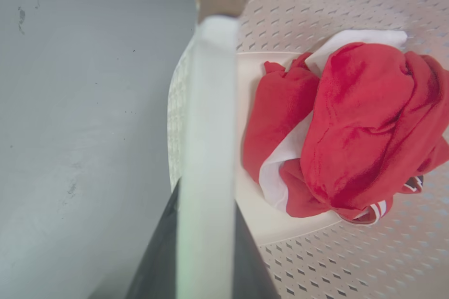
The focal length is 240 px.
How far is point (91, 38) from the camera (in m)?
0.401
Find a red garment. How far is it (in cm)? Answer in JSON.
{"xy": [387, 104], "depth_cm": 19.8}
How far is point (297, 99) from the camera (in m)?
0.228
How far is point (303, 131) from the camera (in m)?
0.226
